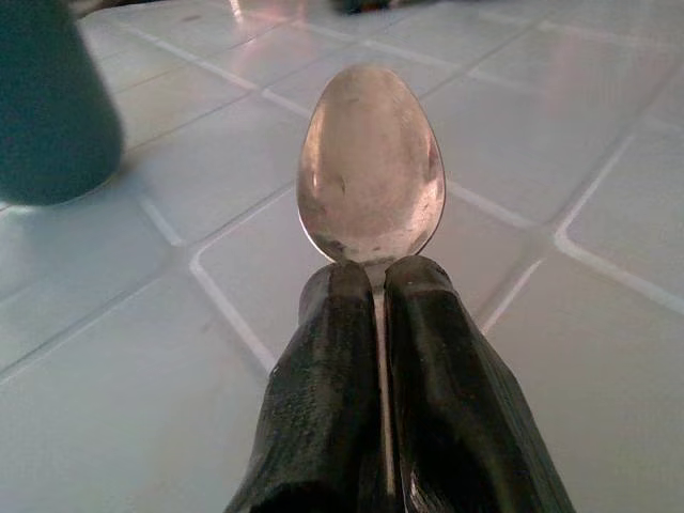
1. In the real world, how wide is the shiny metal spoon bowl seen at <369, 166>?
roughly 41 mm
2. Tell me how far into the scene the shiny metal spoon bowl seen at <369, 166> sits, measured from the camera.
roughly 121 mm
